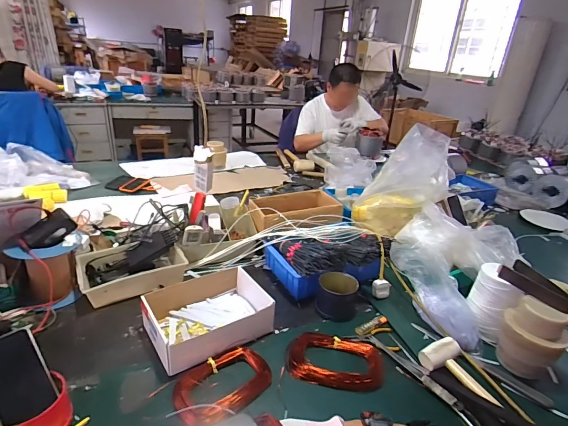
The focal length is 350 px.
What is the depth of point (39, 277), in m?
0.748
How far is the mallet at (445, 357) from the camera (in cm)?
68.4
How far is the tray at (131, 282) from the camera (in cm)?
89.2
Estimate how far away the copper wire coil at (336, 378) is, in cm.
72.5
